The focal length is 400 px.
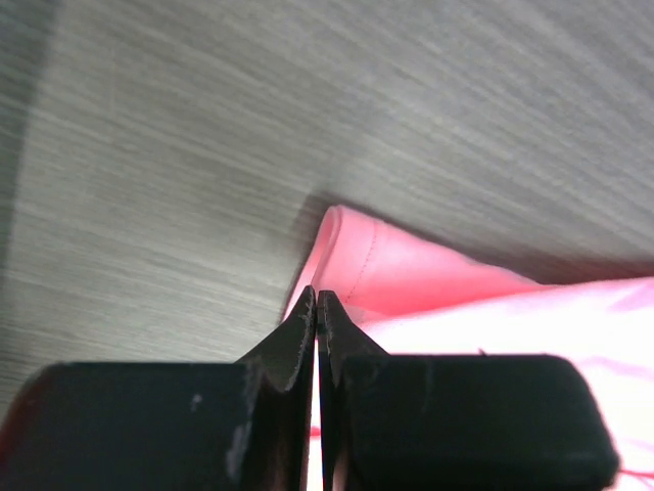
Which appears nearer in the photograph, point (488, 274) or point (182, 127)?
point (182, 127)

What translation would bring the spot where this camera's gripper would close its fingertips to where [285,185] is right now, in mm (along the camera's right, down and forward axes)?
(-14, -43, 14)

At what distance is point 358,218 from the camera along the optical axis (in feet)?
0.56

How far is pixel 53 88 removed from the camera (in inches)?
5.19

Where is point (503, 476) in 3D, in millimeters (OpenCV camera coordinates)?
(13, 16, 28)

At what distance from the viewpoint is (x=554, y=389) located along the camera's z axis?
0.106 feet

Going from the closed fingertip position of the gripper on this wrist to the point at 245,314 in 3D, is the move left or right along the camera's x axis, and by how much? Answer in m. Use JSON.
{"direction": "left", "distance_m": 0.035}

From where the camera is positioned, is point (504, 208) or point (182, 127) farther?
point (504, 208)

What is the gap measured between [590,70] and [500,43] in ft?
0.15

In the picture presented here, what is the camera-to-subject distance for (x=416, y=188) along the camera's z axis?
17.6 centimetres

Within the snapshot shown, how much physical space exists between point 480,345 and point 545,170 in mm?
94

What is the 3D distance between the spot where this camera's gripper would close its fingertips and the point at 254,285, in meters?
0.04

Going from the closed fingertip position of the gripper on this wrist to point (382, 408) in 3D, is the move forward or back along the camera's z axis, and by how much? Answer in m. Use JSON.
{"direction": "back", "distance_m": 0.115}

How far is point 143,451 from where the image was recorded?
2.9cm

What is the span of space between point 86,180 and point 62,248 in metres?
0.03

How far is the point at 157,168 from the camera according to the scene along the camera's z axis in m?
0.15

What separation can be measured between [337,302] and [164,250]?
0.258ft

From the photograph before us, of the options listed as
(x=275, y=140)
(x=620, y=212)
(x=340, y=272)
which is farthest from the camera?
(x=620, y=212)

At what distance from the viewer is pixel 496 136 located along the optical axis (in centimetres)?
17.3

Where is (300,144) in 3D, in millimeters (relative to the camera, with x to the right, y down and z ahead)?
(-11, -40, 157)

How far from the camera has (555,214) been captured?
0.20 m

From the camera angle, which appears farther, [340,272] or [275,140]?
[340,272]

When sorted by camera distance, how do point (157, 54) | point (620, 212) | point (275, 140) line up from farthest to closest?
point (620, 212) → point (275, 140) → point (157, 54)

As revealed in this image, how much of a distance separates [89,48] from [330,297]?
0.11 metres

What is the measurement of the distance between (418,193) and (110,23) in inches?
5.11

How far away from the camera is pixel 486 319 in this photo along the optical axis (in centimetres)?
20.5

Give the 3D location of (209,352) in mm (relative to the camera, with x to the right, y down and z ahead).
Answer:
(-56, 50, 190)
